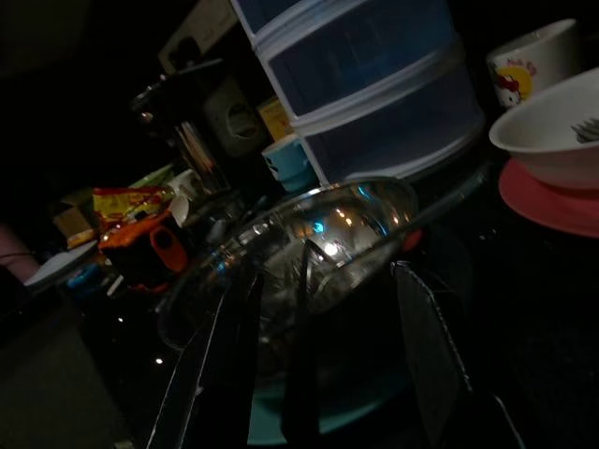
The photo places the spot at pixel 322,120 at a depth of 45.0 cm.
Along the camera's viewing axis, the spot at pixel 68,382 is 42.4 cm out.
The camera sees the spot at pixel 437,295 at a depth of 8.5 cm.
The scene depth at the spot at pixel 98,388 is 37.2 cm.
